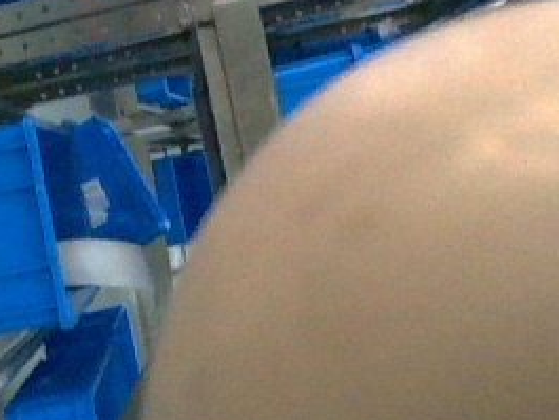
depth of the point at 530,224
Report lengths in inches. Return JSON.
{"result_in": 2.5}
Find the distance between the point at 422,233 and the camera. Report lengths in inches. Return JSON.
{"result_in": 2.6}
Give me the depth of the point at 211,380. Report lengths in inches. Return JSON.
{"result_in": 2.8}
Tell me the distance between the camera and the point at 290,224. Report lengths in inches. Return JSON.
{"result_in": 2.8}
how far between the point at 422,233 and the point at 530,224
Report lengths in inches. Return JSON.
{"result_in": 0.3}
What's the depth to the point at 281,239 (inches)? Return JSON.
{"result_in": 2.8}
